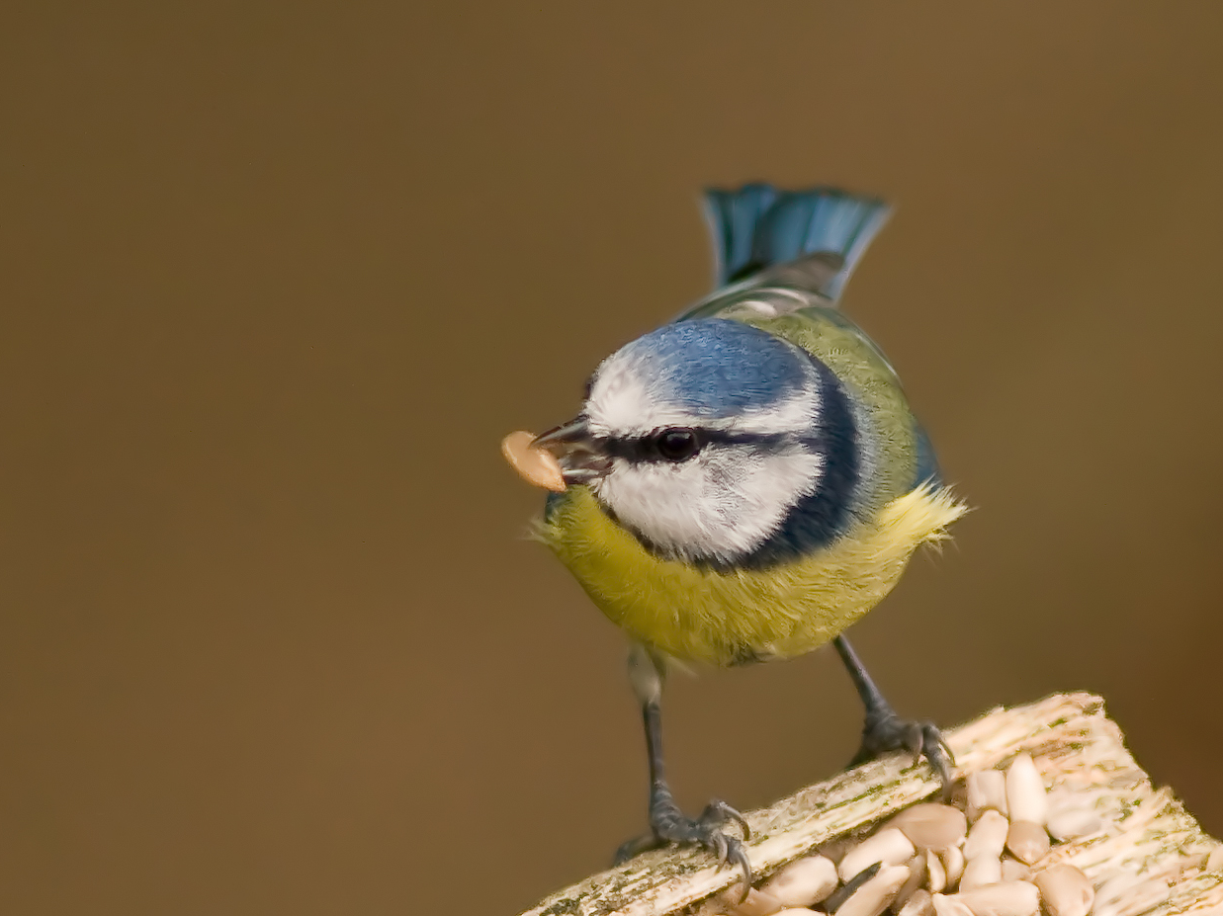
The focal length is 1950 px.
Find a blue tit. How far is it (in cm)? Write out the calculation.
Position in the image: (748, 476)
Opposite edges: (705, 844), (781, 190)
Apparent size = sqrt((781 - 705)**2 + (844 - 190)**2) = 658 px
Real size ~ 7.9 cm
Distance from the camera = focal length * real size / apparent size = 1950 * 7.9 / 658 = 23.4 cm
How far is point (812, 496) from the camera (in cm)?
23.0
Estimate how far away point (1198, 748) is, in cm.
32.4
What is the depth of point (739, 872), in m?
0.233
